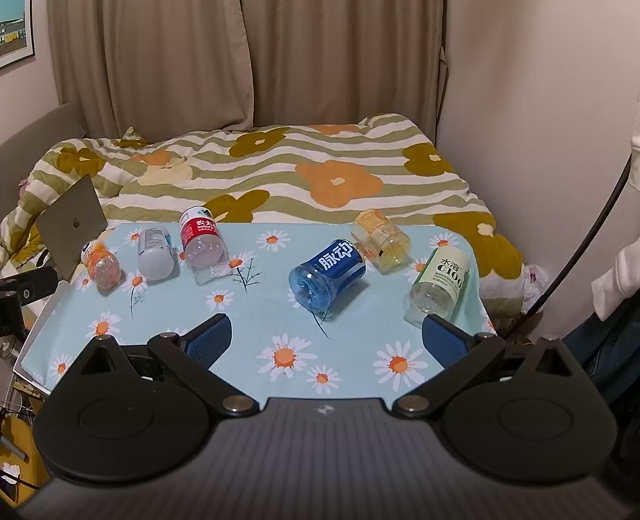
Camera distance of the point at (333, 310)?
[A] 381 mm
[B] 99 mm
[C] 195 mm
[A]
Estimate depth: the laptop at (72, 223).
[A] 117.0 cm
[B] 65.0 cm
[B]
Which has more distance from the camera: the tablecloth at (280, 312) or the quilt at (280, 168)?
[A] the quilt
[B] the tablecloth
[A]
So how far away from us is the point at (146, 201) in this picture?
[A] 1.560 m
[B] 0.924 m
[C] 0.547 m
[B]
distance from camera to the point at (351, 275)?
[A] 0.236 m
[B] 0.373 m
[B]
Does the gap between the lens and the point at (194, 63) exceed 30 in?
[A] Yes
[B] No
[A]
